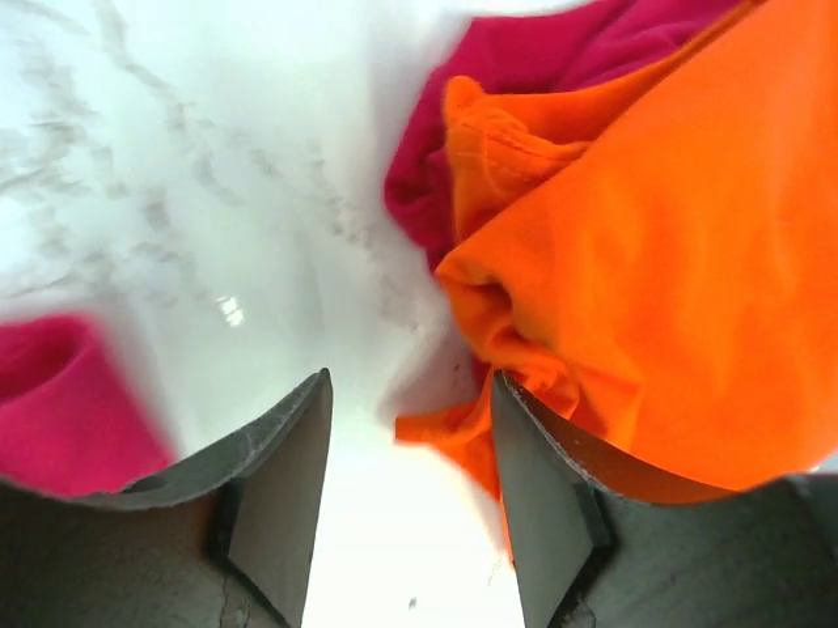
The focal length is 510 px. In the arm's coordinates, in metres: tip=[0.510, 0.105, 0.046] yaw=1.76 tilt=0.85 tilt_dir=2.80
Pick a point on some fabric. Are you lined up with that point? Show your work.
Fabric: at (76, 437)
Spot straight below the gripper: (368, 365)
Gap right in the image ~ -0.082 m
Gap up in the image ~ -0.002 m
Image right, in the arm's axes = (cos(yaw), sin(yaw)) = (cos(1.76), sin(1.76)) = (-0.188, 0.982)
Image up, in the arm's axes = (-sin(yaw), cos(yaw)) = (-0.982, -0.188)
Move = gap right * image right + gap up * image up = -0.082 * (-0.188, 0.982) + (-0.002) * (-0.982, -0.188) = (0.017, -0.080) m
New position = tip + move = (0.510, 0.105) + (0.017, -0.080) = (0.527, 0.025) m
Length of the move = sqrt(0.017**2 + (-0.080)**2) = 0.082 m
Lined up (within 0.02 m)? 0.082 >= 0.02, so no
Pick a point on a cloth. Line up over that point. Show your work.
Cloth: at (578, 49)
Spot straight below the gripper: (368, 365)
Gap right in the image ~ 0.076 m
Gap up in the image ~ 0.108 m
Image right, in the arm's axes = (cos(yaw), sin(yaw)) = (cos(1.76), sin(1.76)) = (-0.188, 0.982)
Image up, in the arm's axes = (-sin(yaw), cos(yaw)) = (-0.982, -0.188)
Move = gap right * image right + gap up * image up = 0.076 * (-0.188, 0.982) + 0.108 * (-0.982, -0.188) = (-0.120, 0.054) m
New position = tip + move = (0.510, 0.105) + (-0.120, 0.054) = (0.390, 0.159) m
Length of the move = sqrt((-0.120)**2 + 0.054**2) = 0.132 m
Lined up already (within 0.02 m)? 0.132 >= 0.02, so no
